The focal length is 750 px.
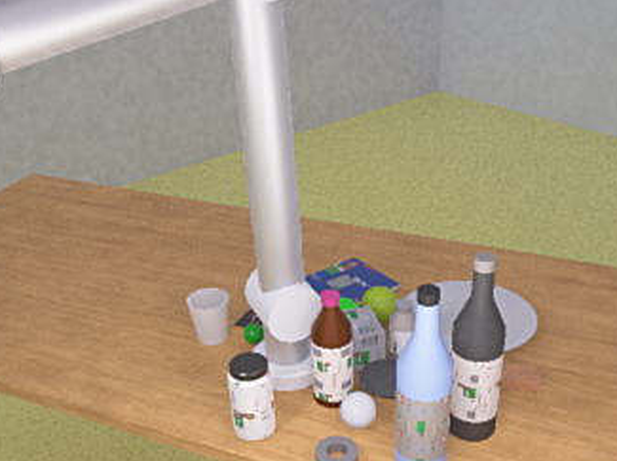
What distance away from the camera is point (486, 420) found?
3.626ft

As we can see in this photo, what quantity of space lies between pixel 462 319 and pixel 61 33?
0.64m

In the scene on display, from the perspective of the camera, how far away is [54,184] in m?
2.13

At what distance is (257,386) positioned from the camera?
1.09 metres

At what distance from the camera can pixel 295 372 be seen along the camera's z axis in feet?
4.07

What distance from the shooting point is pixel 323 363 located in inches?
45.97

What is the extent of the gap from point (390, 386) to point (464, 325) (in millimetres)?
248

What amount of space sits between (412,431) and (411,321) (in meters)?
0.30

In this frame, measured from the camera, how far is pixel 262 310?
3.933ft

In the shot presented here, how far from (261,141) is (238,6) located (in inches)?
7.26

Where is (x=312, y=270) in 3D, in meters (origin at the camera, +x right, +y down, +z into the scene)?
(0.009, 0.088, 1.625)

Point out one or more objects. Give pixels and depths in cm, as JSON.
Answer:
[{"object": "bottle", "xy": [424, 395], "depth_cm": 97.9}, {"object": "jar", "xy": [251, 395], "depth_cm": 109.7}, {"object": "ball", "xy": [357, 410], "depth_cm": 112.8}, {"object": "box", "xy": [365, 336], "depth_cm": 126.7}]

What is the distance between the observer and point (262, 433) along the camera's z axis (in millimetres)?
1135

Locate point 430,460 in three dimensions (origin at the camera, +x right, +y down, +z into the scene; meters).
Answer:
(0.171, 0.324, 1.029)

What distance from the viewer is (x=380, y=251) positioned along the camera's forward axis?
169.1cm
